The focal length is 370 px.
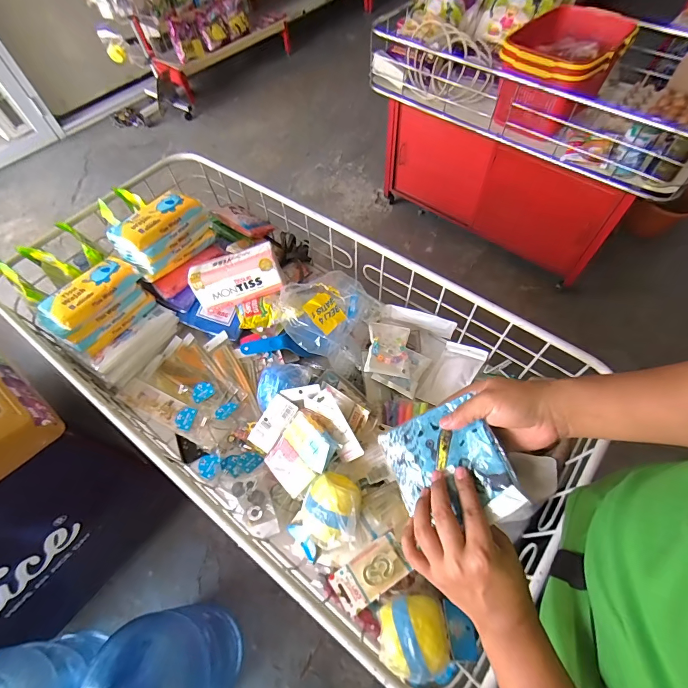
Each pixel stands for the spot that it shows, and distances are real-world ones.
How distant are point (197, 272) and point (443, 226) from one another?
5.303 ft

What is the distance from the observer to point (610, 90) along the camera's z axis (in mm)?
1478

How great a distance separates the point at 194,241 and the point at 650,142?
4.379ft

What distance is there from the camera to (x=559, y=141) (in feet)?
4.123

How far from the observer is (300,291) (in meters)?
0.808

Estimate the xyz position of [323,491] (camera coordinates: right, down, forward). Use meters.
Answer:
(-0.033, 0.248, 0.608)

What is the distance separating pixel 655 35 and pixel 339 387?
6.200 ft

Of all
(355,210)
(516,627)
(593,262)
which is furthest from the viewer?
(355,210)

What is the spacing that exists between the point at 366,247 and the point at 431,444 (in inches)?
21.33

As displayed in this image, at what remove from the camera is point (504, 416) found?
1.223ft

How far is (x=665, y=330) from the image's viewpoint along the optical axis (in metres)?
1.795

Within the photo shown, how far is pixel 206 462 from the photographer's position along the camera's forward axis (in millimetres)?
768

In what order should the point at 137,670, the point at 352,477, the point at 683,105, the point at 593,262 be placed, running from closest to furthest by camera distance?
the point at 352,477
the point at 137,670
the point at 683,105
the point at 593,262

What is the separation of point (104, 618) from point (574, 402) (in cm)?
148.8

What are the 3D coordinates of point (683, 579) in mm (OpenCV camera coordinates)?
(225, 156, 236)

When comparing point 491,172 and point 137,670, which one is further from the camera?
point 491,172

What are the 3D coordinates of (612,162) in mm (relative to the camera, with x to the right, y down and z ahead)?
(860, -579, 1188)

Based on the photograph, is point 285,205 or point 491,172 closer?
point 285,205

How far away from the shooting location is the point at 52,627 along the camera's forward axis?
1.049 metres

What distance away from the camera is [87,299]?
2.569 ft

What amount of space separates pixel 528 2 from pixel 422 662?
2.029m

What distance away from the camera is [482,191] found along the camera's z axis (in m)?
1.627
